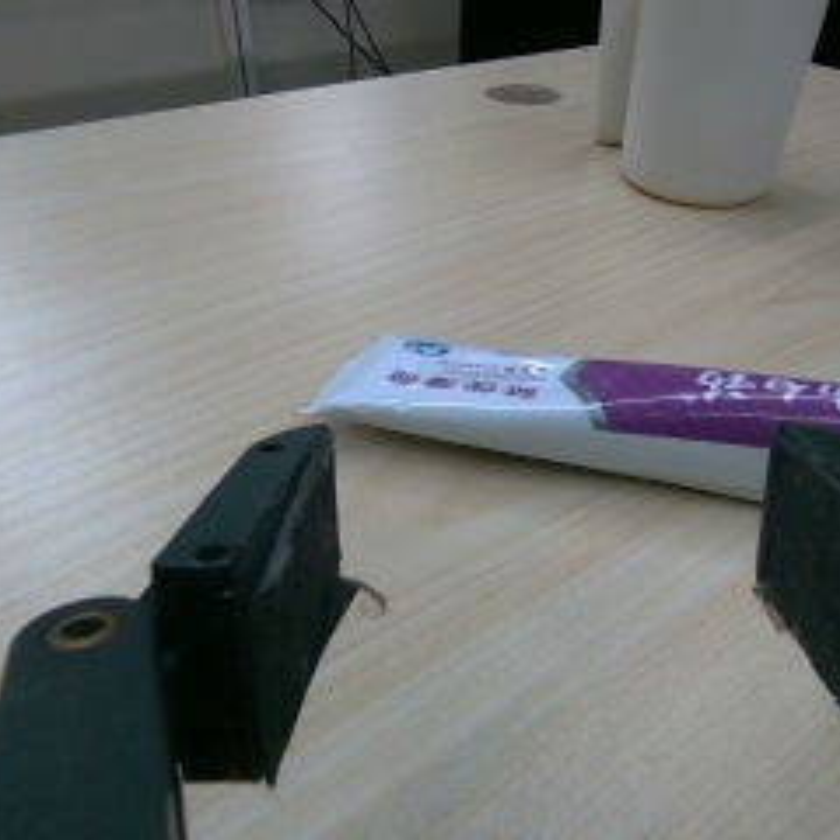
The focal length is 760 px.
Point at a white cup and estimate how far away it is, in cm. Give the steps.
Location: (722, 50)
Endpoints: (630, 85), (793, 107)
Span in the image = √((793 − 630)² + (107 − 85)²) = 164 px
True span ≈ 6.8 cm
Depth = focal length × true span / span in the image = 760 × 6.8 / 164 = 31.5 cm
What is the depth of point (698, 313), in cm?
25.9
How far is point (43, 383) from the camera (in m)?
0.213
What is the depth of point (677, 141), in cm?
31.7
